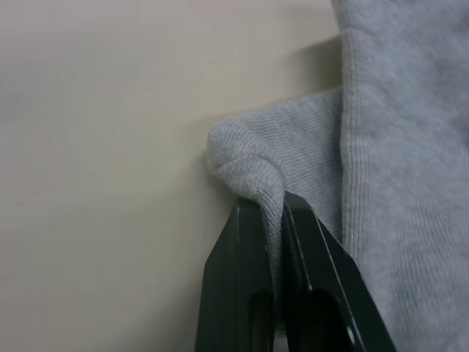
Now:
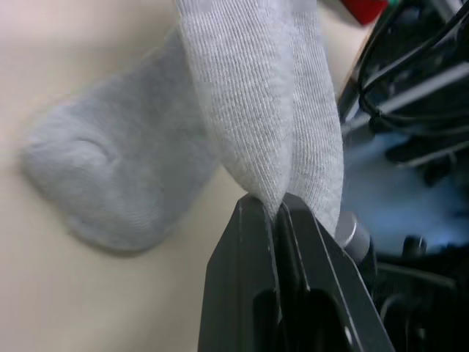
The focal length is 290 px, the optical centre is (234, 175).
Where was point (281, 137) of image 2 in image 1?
moved
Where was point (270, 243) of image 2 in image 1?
on the gripper
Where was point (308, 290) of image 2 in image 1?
on the gripper
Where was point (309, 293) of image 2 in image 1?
on the gripper
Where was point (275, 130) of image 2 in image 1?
moved
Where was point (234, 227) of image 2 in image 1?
on the gripper
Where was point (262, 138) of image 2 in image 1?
moved
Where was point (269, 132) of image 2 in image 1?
moved
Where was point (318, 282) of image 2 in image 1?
on the gripper
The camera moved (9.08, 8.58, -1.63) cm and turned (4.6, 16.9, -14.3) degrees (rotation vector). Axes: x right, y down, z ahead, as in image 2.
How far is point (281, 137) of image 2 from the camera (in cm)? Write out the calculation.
In image 1: it moved, so can't triangulate
Depth ≈ 8.6 cm
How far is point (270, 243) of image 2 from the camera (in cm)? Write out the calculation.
In image 1: it moves with the camera, so can't triangulate
Depth ≈ 6.6 cm
